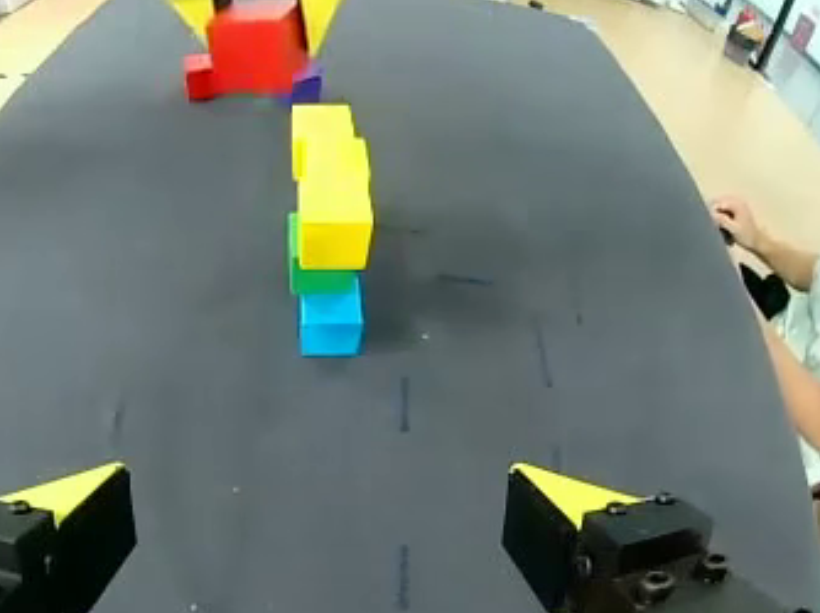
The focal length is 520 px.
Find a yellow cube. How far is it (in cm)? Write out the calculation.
Pixel: (335, 209)
Opposite edges: (335, 172), (335, 268)
Size in pixels = 268 - 172 = 96 px
Real size: about 4.3 cm
Distance = focal length * real size / size in pixels = 520 * 4.3 / 96 = 23.3 cm
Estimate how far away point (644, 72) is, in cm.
216.6
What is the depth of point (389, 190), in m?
0.36
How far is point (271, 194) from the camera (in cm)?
34.7
